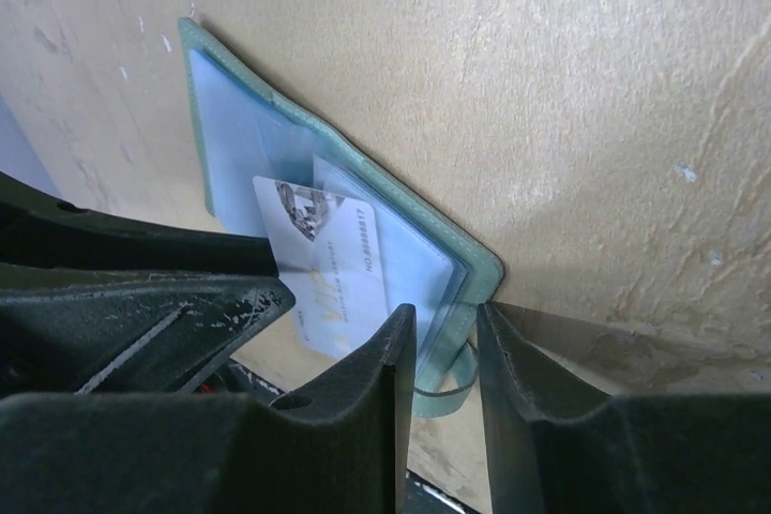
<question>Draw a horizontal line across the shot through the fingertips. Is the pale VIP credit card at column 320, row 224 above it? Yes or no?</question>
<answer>Yes.</answer>
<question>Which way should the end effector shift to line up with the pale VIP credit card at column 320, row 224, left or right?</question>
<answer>Left.</answer>
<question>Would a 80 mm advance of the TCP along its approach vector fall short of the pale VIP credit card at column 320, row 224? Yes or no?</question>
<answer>No.</answer>
